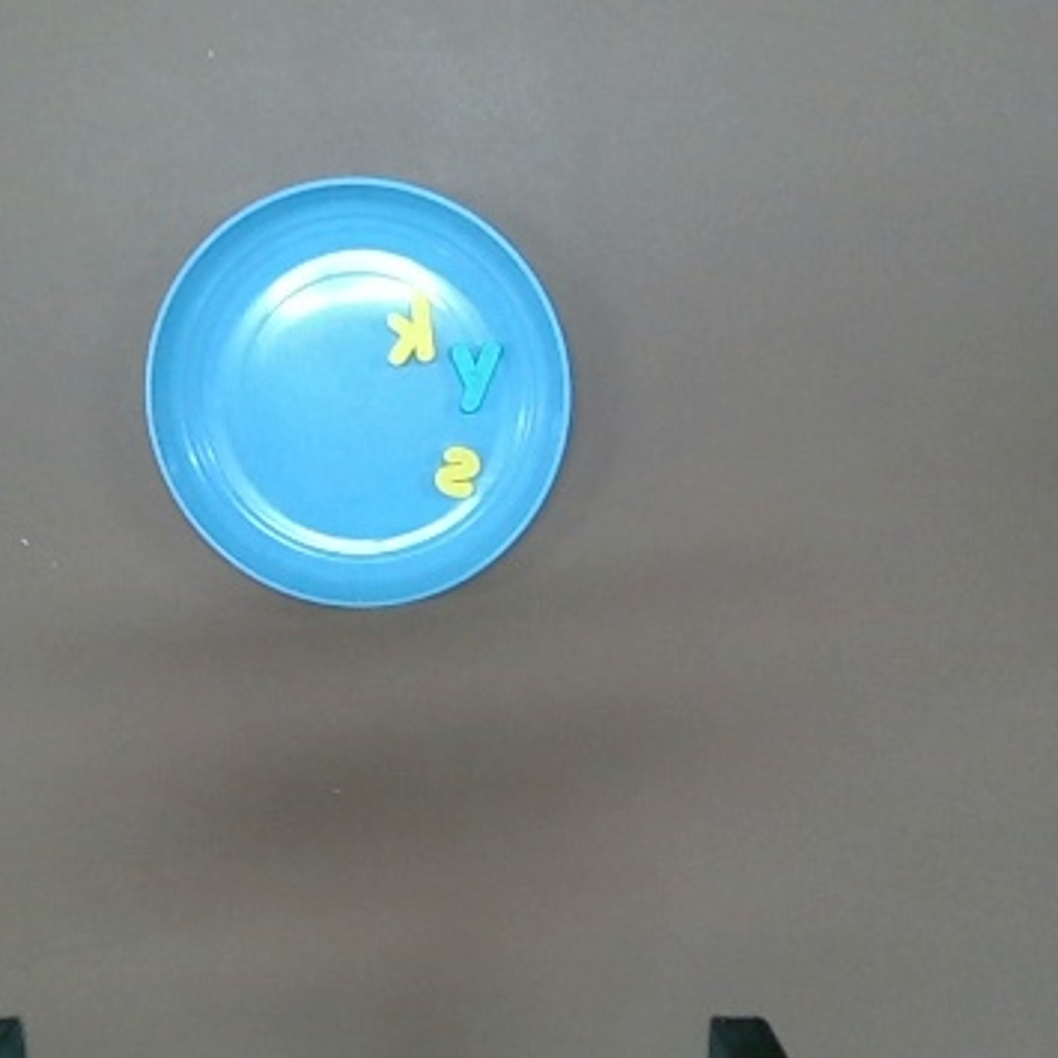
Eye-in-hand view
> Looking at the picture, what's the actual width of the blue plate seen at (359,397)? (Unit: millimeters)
199mm
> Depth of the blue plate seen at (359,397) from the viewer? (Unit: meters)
0.554m
